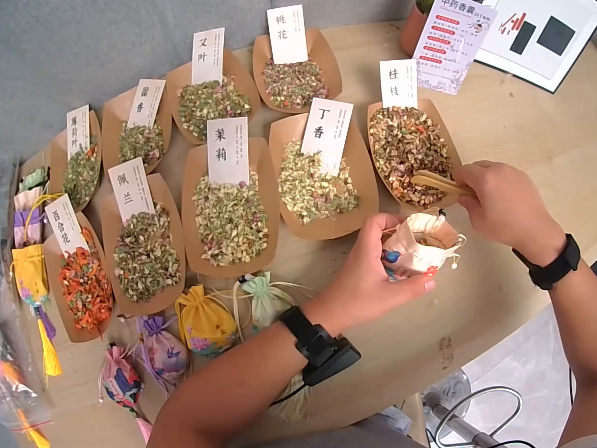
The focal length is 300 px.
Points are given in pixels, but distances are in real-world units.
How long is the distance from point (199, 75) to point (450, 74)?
404mm

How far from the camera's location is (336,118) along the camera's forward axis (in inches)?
14.95

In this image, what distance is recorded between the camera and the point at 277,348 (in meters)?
0.286

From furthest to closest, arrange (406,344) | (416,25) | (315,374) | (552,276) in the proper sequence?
(416,25) > (406,344) > (315,374) > (552,276)

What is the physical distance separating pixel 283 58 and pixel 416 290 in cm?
39.7

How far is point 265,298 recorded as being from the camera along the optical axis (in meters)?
0.331

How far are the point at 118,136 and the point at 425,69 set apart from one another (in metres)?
0.502

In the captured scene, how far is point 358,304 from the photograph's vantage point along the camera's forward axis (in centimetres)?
28.8

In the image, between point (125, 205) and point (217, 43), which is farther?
point (217, 43)

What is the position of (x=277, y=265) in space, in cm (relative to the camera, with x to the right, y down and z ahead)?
(-2.6, 5.1, 36.7)

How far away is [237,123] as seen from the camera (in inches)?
14.54

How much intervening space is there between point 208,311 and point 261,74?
1.112ft

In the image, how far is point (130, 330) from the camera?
1.125ft

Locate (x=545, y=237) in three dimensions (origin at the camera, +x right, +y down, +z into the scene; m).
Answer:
(0.237, 0.012, 0.220)

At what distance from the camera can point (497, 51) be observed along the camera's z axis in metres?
0.421

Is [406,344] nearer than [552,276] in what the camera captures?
No

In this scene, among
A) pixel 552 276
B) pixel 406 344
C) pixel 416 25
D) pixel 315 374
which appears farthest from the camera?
pixel 416 25

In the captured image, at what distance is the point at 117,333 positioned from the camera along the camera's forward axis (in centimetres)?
34.6

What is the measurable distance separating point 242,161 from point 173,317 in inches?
8.55

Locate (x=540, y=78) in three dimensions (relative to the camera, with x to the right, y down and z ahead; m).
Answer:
(0.495, -0.326, 0.429)

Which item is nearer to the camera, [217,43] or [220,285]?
[220,285]

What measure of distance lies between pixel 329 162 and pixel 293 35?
8.89 inches

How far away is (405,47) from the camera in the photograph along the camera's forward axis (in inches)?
17.29
